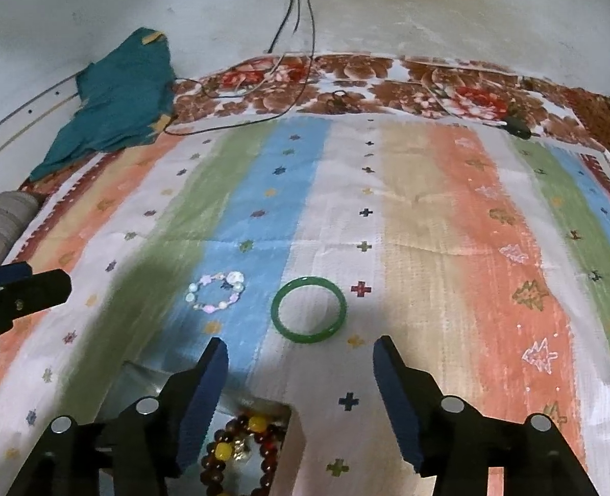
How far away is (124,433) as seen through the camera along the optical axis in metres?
0.06

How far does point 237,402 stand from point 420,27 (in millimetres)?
973

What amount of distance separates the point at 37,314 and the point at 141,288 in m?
0.19

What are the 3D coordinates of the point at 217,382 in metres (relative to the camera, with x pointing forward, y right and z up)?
(0.100, -0.031, -0.047)

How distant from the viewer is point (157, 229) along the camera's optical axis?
420 millimetres

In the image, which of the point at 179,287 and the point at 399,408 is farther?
the point at 179,287

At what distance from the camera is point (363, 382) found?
0.777ft

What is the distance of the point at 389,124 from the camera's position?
0.59 meters

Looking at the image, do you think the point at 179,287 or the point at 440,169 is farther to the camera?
the point at 440,169

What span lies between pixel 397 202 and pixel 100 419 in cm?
40.2

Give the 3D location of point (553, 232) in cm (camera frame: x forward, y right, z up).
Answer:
(33.8, 34.7, 2.8)

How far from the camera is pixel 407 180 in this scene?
1.436 feet

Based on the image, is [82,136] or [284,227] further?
[82,136]

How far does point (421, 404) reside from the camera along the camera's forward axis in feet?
0.25

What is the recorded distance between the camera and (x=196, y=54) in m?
0.88

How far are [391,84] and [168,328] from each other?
75.2cm

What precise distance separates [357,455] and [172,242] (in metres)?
0.34

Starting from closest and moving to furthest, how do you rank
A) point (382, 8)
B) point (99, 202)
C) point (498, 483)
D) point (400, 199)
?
point (498, 483)
point (400, 199)
point (99, 202)
point (382, 8)

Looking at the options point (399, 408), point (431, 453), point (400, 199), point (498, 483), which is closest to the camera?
point (431, 453)

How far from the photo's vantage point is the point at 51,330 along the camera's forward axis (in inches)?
11.75

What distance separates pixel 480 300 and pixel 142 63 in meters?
1.13

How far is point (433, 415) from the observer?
0.07m

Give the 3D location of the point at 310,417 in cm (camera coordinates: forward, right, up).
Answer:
(22.1, 0.4, -13.3)
